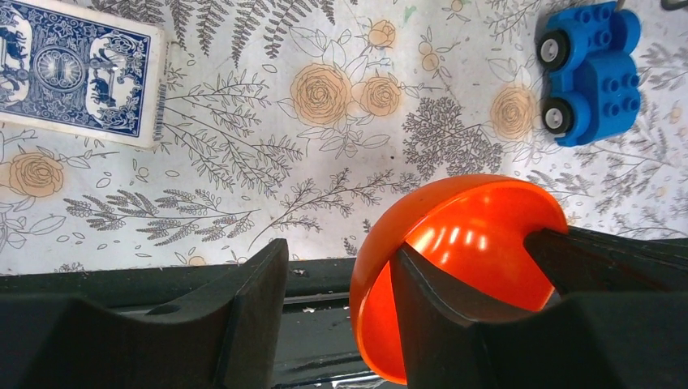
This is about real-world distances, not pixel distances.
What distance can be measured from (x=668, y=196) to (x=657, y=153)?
4.4 centimetres

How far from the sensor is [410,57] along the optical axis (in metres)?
0.236

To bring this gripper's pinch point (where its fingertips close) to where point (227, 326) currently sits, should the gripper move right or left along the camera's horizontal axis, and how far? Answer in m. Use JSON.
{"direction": "left", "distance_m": 0.021}

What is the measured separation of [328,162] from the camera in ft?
0.780

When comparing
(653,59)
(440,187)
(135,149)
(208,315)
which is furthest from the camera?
(653,59)

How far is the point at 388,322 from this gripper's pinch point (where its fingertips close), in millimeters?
54

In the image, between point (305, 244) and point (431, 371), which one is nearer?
point (431, 371)

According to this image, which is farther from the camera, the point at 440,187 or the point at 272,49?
the point at 272,49

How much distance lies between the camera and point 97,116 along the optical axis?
0.609 feet

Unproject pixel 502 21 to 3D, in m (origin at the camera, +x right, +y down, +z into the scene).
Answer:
(0.112, -0.126, 0.246)

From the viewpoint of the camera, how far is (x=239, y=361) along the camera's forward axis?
0.077 metres

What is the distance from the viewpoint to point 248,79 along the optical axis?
216 millimetres

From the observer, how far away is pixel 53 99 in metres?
0.180

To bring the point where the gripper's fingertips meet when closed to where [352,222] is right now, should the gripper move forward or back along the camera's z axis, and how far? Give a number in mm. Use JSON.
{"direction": "forward", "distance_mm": 101}

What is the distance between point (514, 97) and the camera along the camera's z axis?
26.0 centimetres

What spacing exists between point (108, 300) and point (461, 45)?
0.964 feet

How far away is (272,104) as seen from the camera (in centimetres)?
22.2

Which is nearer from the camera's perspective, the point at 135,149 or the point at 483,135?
the point at 135,149

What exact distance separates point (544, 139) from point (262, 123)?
216 mm

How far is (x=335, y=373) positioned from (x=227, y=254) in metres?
0.126

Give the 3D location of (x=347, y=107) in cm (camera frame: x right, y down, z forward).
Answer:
(0.1, -6.1, 23.3)

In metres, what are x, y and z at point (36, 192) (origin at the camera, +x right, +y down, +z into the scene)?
(-0.181, -0.003, 0.202)

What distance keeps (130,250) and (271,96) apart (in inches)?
5.23

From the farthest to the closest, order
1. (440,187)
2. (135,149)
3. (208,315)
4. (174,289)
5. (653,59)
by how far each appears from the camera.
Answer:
(653,59) → (174,289) → (135,149) → (440,187) → (208,315)

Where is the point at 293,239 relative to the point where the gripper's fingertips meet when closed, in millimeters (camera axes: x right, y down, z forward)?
(-34, 10, 94)

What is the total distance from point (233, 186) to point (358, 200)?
0.085 m

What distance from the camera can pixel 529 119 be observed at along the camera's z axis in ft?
0.873
